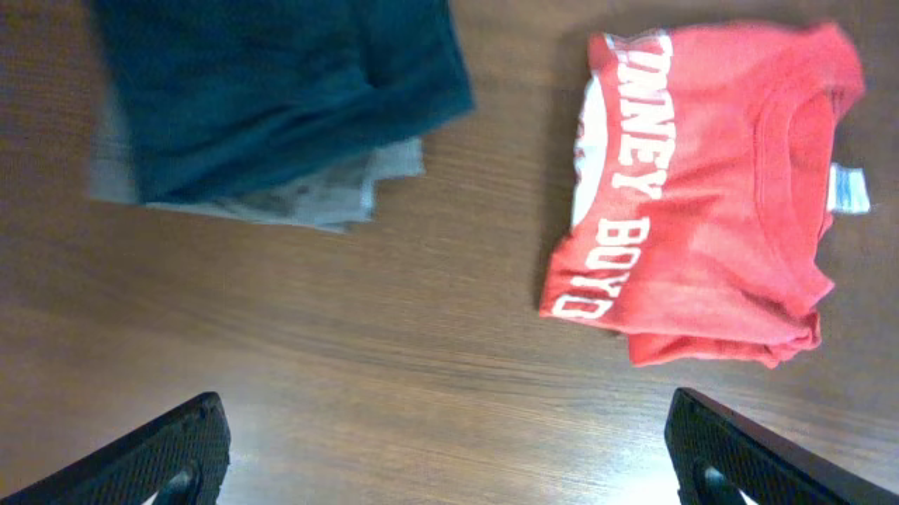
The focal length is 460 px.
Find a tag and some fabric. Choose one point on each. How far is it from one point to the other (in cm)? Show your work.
Tag: at (847, 190), depth: about 35.1 cm
Fabric: at (684, 271), depth: about 34.0 cm
Difference across the image: about 14.8 cm
Depth difference = 35.1 - 34.0 = 1.1 cm
Distance = sqrt(difference across the image^2 + depth difference^2) = sqrt(14.8^2 + 1.1^2) = 14.8 cm
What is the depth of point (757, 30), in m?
0.349
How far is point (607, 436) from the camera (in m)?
0.394
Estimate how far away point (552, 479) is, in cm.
39.7
